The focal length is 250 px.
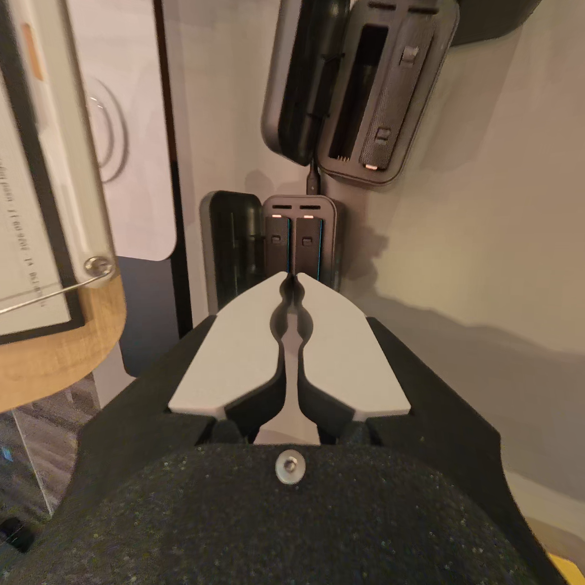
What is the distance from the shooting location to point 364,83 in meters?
0.141

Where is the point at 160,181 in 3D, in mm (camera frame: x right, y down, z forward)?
(-119, -100, 227)

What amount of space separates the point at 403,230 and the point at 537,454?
7.97 inches

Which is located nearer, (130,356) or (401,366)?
(401,366)

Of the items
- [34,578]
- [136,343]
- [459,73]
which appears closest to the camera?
[34,578]

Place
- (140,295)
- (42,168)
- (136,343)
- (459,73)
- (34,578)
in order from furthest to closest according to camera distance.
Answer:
(136,343)
(140,295)
(459,73)
(42,168)
(34,578)

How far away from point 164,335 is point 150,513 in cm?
27.3

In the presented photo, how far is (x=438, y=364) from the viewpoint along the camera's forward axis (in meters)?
0.197

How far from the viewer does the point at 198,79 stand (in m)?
0.194

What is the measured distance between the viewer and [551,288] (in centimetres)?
16.0

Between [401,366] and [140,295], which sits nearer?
[401,366]

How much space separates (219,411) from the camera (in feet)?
0.205

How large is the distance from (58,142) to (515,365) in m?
0.298

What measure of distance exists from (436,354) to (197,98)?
0.276 m

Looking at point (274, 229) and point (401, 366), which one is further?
point (274, 229)

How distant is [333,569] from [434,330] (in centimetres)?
18.5

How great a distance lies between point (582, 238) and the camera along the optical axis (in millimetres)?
148

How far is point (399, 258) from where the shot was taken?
185 mm

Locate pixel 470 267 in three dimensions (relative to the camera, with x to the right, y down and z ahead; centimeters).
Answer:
(12.3, -1.7, 17.1)

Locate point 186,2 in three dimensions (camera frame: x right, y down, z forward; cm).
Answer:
(-7.6, -20.7, 18.2)

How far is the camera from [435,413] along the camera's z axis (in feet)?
0.205

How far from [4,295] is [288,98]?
0.161 meters

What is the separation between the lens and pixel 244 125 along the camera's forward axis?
7.62 inches
